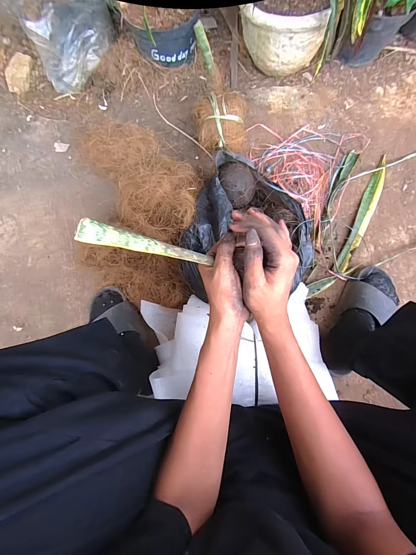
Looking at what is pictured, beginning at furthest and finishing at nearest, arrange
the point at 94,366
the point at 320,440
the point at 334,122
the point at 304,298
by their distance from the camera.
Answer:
the point at 334,122 → the point at 304,298 → the point at 94,366 → the point at 320,440

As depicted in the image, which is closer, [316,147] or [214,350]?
[214,350]

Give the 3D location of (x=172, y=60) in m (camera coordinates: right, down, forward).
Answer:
(-0.084, -0.514, 0.606)

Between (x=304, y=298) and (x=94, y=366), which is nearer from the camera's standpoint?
(x=94, y=366)

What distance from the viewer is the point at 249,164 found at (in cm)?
54.1

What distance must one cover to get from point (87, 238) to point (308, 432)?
0.31 meters

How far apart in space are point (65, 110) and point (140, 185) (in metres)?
0.39

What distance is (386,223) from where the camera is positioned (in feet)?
2.01

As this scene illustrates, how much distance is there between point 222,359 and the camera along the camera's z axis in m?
0.30

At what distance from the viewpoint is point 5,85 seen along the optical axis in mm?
681

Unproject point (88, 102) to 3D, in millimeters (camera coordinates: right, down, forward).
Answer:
(-306, -446, 654)

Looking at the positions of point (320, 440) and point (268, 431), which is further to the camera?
point (268, 431)

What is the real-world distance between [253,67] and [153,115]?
282 millimetres

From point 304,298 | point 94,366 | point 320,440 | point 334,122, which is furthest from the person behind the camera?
point 334,122

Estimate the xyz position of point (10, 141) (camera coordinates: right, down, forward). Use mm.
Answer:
(-511, -352, 665)

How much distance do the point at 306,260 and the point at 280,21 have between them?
0.47 m

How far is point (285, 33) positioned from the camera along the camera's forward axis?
51.6cm

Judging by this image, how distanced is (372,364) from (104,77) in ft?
2.81

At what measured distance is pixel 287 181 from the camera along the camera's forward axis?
59.1 cm

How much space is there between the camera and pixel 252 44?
57.8 cm

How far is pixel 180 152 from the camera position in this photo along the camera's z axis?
2.099ft

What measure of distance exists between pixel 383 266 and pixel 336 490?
0.49 m

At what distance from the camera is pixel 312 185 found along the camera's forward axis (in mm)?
583
